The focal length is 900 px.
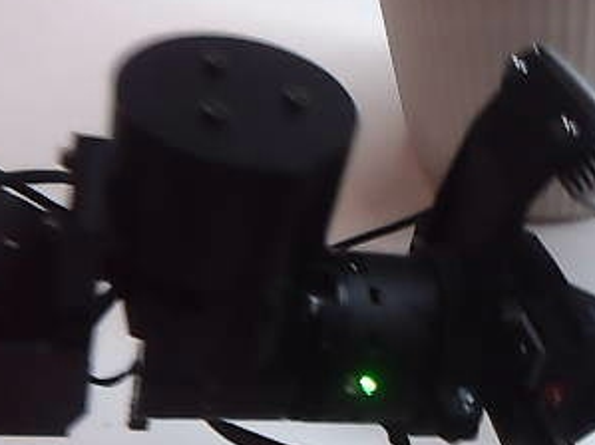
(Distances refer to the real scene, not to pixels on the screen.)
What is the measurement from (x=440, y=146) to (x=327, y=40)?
22.1cm

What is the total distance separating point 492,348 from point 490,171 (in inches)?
2.14

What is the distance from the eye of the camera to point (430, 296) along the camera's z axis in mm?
276

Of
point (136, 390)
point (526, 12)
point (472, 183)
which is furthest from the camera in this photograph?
point (526, 12)

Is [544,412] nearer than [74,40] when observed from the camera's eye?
Yes

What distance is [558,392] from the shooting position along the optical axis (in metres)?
0.267

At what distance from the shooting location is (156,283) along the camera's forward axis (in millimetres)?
227

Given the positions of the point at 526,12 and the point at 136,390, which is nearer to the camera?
the point at 136,390

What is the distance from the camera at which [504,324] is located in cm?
27.2

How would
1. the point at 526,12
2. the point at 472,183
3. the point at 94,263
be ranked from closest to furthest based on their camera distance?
the point at 94,263, the point at 472,183, the point at 526,12

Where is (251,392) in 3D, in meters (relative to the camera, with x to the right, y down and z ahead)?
(-0.013, 0.049, 0.260)

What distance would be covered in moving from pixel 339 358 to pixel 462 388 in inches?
1.58

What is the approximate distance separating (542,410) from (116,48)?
1.918ft

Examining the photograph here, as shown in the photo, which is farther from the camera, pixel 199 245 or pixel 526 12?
pixel 526 12

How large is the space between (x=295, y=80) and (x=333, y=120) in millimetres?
15

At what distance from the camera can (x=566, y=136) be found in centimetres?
23.7

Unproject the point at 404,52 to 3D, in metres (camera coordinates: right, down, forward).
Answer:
(0.060, -0.096, 0.510)

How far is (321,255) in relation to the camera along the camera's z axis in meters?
0.270

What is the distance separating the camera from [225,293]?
229mm

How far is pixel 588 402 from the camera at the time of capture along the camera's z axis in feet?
0.964

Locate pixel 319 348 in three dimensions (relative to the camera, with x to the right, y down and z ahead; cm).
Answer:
(0.6, 3.7, 26.5)

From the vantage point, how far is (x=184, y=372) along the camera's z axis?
0.249m

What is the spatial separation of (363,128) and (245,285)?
0.423m
